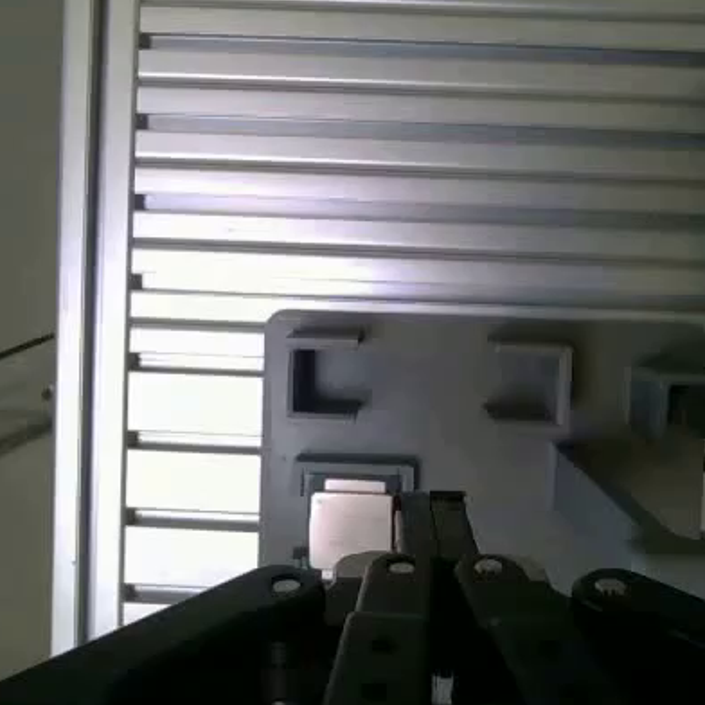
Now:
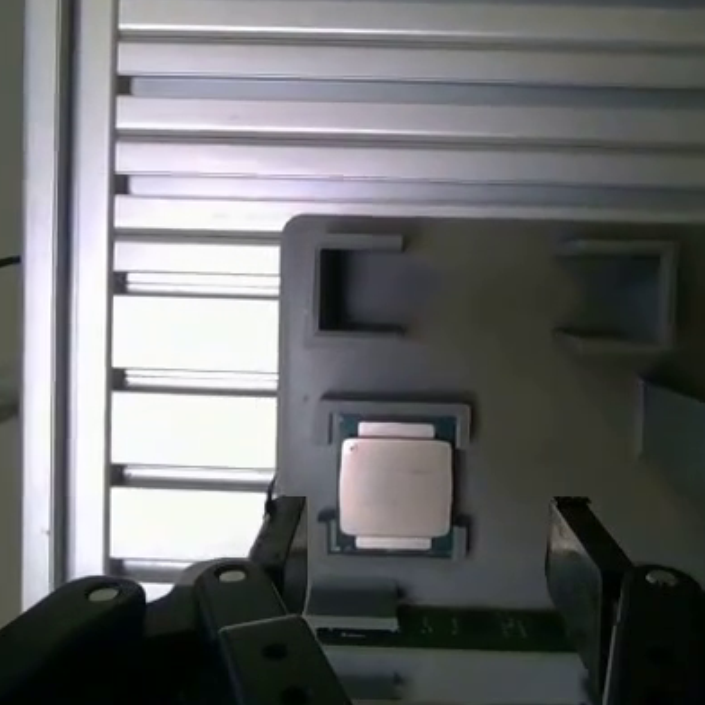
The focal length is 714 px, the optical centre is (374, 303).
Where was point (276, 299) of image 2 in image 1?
[260, 376]
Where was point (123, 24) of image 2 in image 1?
[139, 152]
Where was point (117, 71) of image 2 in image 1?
[134, 191]
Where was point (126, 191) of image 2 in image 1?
[140, 287]
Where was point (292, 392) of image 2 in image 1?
[273, 453]
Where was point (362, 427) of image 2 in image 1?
[328, 483]
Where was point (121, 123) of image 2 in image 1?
[136, 233]
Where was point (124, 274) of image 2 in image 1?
[138, 354]
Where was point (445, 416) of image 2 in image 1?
[393, 474]
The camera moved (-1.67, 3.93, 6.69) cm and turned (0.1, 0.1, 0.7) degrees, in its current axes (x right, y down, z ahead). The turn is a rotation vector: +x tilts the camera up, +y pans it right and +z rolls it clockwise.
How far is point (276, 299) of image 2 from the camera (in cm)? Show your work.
Same point in image 1: (260, 376)
Lens distortion: small
Without the rotation = (260, 376) rotated by (-0.1, -0.1, -0.7) degrees = (260, 379)
Shift in y = 379 - 299 = 80 px
Pixels from centre = 379 - 303 = 76 px
Depth = (focal length × move down - pixels from centre × move ahead) / shift = (714 × 3.93 - 76 × 6.69) / 80 = (2806.02 - 508.44) / 80 = 2297.58 / 80 = 28.7 cm
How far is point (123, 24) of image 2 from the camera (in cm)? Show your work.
Same point in image 1: (139, 152)
Lens distortion: small
Without the rotation = (139, 152) rotated by (-0.1, -0.1, -0.7) degrees = (136, 156)
Shift in y = 156 - 24 = 132 px
Pixels from centre = 156 - 303 = -147 px
Depth = (focal length × move down - pixels from centre × move ahead) / shift = (714 × 3.93 - (-147) × 6.69) / 132 = (2806.02 - (-983.43)) / 132 = 3789.45 / 132 = 28.7 cm
